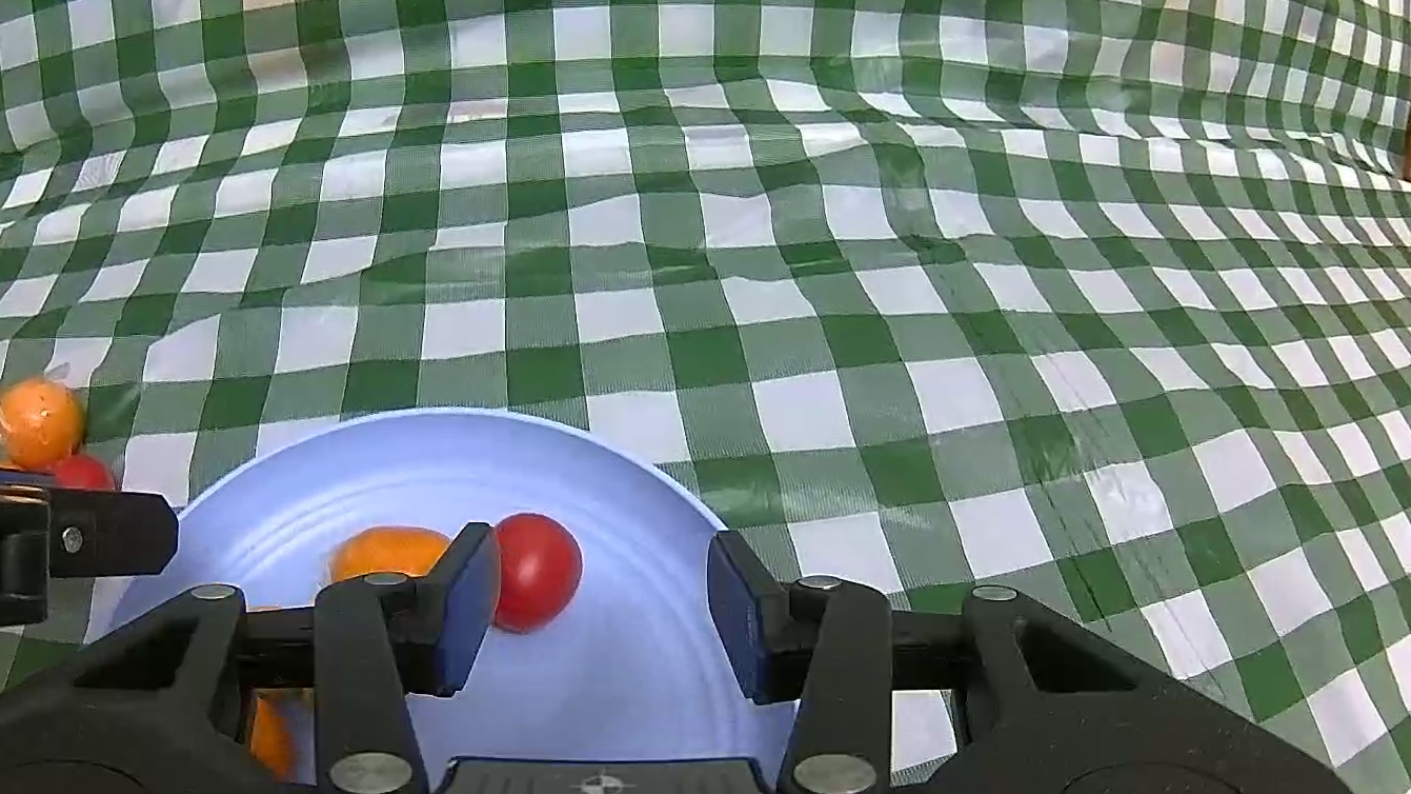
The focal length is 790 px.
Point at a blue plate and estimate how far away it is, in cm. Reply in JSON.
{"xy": [625, 678], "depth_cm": 20.9}
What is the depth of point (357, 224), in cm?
36.2
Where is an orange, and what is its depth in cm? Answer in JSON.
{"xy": [35, 417], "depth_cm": 24.3}
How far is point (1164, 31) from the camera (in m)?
0.427
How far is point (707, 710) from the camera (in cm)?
20.0
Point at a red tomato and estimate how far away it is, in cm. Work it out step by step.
Pixel: (538, 550)
Edges: (537, 627), (538, 514)
Size in pixels = √((538 - 537)² + (627 - 514)²) = 113 px
True size ≈ 3.2 cm
Distance from the camera = focal length · true size / size in pixels = 790 · 3.2 / 113 = 22.4 cm
